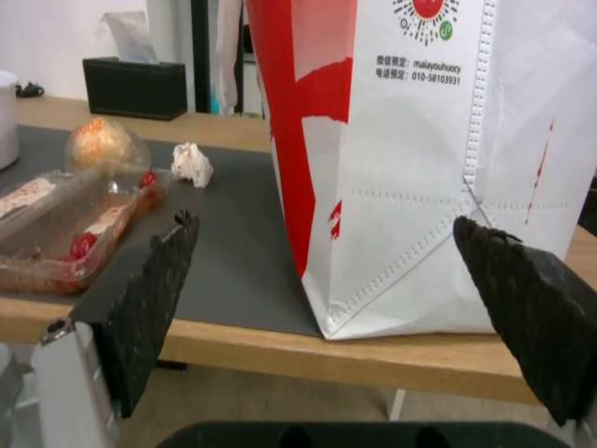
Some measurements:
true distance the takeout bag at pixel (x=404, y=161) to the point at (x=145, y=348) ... 18.8 cm
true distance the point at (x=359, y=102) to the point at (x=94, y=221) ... 32.1 cm
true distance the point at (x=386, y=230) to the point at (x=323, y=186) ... 5.4 cm
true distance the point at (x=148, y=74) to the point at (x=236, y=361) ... 66.0 cm
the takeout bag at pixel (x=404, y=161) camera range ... 21.6 cm
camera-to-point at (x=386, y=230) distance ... 23.0 cm
